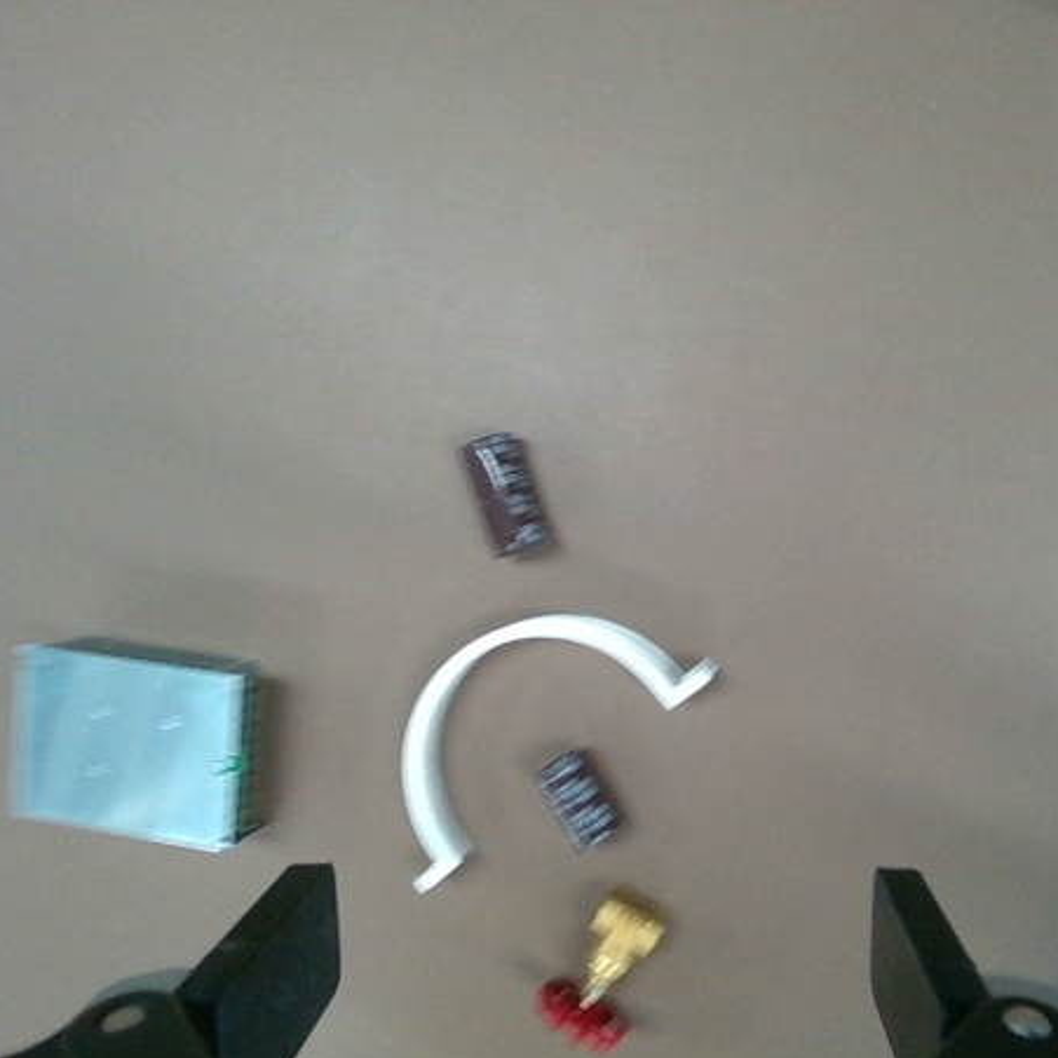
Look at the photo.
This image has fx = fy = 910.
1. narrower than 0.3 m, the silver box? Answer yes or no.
Yes
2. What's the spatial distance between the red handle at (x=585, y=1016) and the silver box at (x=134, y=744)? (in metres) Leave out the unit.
0.284
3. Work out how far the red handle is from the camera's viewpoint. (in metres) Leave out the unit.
0.476
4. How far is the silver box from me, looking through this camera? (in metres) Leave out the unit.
0.492
